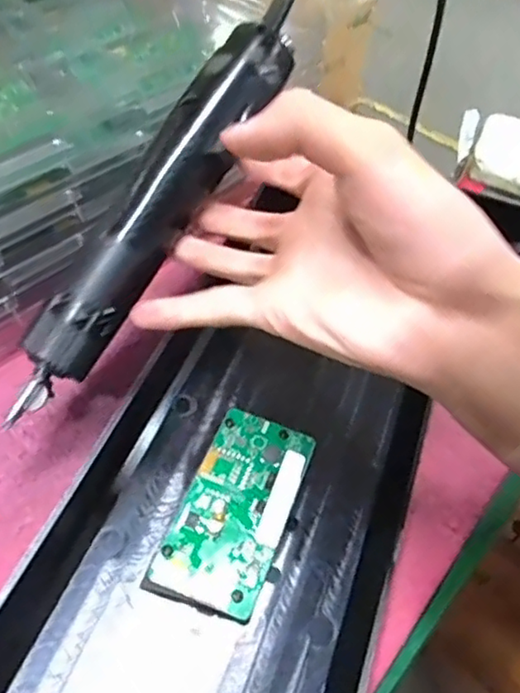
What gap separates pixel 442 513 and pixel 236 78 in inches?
9.34

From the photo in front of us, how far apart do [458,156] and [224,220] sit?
1875 millimetres

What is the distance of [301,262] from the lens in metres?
0.24

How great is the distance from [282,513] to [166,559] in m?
0.06

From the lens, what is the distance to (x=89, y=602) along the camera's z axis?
0.28 m

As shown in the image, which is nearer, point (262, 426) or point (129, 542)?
point (129, 542)

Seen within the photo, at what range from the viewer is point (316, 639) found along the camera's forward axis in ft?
0.88

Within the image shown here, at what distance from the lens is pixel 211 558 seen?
28.1 cm

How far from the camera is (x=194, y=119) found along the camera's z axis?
0.976 ft

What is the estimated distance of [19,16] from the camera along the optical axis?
0.40 m

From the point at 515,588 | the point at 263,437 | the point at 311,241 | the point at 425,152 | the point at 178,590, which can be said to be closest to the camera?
the point at 311,241

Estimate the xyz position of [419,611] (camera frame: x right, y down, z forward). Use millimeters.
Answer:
(72, 119, 286)

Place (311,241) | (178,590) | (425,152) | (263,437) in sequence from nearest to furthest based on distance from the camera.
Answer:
(311,241)
(178,590)
(263,437)
(425,152)

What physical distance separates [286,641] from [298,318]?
0.452 ft

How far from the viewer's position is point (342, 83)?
1.73m

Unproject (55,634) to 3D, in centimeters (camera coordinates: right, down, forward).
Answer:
(-8.5, 11.9, 26.7)

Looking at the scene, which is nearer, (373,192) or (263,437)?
(373,192)

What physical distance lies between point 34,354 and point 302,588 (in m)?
0.16

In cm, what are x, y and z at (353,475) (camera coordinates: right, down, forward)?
(4.8, 6.5, 32.3)

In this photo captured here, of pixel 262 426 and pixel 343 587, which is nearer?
pixel 343 587

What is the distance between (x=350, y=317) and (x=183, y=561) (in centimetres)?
13.6

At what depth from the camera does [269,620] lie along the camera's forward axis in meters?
0.27

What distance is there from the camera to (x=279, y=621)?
0.27 m
